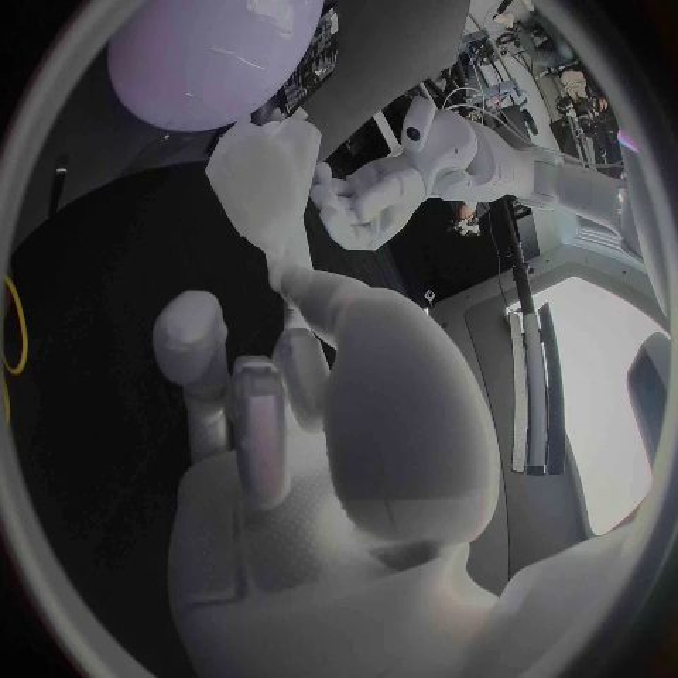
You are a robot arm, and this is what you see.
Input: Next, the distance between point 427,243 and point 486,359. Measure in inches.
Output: 66.2 in
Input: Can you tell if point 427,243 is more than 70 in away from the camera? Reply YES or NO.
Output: YES
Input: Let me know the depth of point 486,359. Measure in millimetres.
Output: 1613 mm
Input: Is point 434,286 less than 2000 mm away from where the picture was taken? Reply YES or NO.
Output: NO
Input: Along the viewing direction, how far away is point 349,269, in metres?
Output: 1.409 m
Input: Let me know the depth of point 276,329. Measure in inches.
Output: 29.5 in
